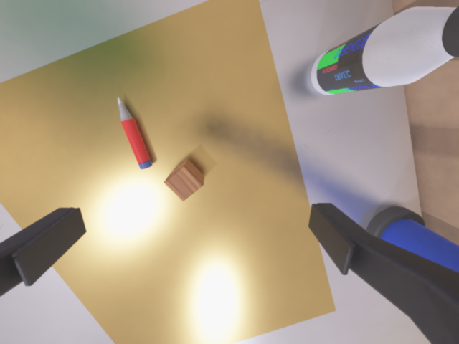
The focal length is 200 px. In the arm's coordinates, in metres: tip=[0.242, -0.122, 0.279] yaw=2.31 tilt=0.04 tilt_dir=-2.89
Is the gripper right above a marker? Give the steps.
Marker: pixel (134, 137)
Spot straight below the gripper: (210, 145)
Gap right in the picture ≈ -0.098 m
Gap up in the picture ≈ 0.013 m
Picture right, in the arm's axes = (cos(yaw), sin(yaw)) = (cos(2.31), sin(2.31)) = (-0.674, 0.739)
Picture up, in the arm's axes = (-sin(yaw), cos(yaw)) = (-0.739, -0.674)
Move = gap right × picture right + gap up × picture up = -0.098 × (-0.674, 0.739) + 0.013 × (-0.739, -0.674) = (0.056, -0.081) m
Target = tip + move = (0.242, -0.122) + (0.056, -0.081) = (0.298, -0.203) m
Distance to move = √(0.056² + (-0.081)²) = 0.098 m
Lined up (within 0.02 m)? 0.098 ≥ 0.02, so no
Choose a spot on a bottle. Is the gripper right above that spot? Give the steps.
Bottle: pixel (390, 51)
Spot straight below the gripper: (210, 145)
Gap right in the picture ≈ 0.140 m
Gap up in the picture ≈ 0.091 m
Picture right, in the arm's axes = (cos(yaw), sin(yaw)) = (cos(2.31), sin(2.31)) = (-0.674, 0.739)
Picture up, in the arm's axes = (-sin(yaw), cos(yaw)) = (-0.739, -0.674)
Move = gap right × picture right + gap up × picture up = 0.140 × (-0.674, 0.739) + 0.091 × (-0.739, -0.674) = (-0.162, 0.042) m
Target = tip + move = (0.242, -0.122) + (-0.162, 0.042) = (0.080, -0.080) m
Distance to move = √((-0.162)² + 0.042²) = 0.167 m
Lined up (within 0.02 m)? 0.167 ≥ 0.02, so no
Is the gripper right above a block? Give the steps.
Block: pixel (185, 180)
Spot straight below the gripper: (210, 145)
Gap right in the picture ≈ -0.032 m
Gap up in the picture ≈ -0.038 m
Picture right, in the arm's axes = (cos(yaw), sin(yaw)) = (cos(2.31), sin(2.31)) = (-0.674, 0.739)
Picture up, in the arm's axes = (-sin(yaw), cos(yaw)) = (-0.739, -0.674)
Move = gap right × picture right + gap up × picture up = -0.032 × (-0.674, 0.739) + (-0.038) × (-0.739, -0.674) = (0.050, 0.002) m
Target = tip + move = (0.242, -0.122) + (0.050, 0.002) = (0.292, -0.120) m
Distance to move = √(0.050² + 0.002²) = 0.050 m
Lined up (within 0.02 m)? 0.050 ≥ 0.02, so no
